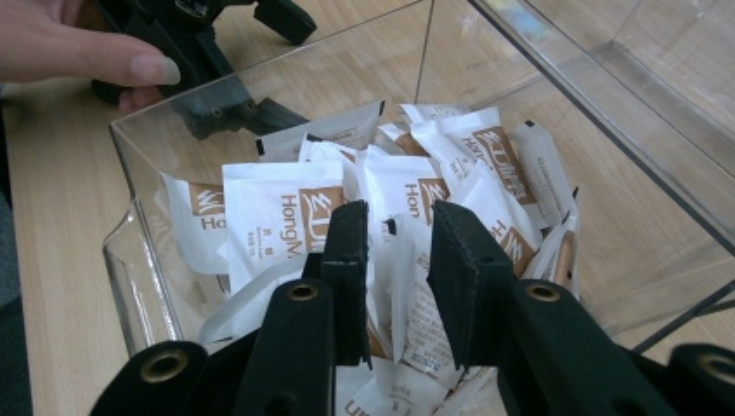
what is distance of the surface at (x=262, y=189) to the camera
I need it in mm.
155 millimeters.
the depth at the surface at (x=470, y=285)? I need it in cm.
Roughly 7.4 centimeters.
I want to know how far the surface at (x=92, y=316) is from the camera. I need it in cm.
Somewhere near 19.9 centimeters.
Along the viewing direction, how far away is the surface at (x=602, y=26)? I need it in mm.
290 millimeters or so.
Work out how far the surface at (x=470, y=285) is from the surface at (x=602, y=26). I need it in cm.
They're about 31.1 centimeters apart.
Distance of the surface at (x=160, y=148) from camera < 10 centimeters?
No.
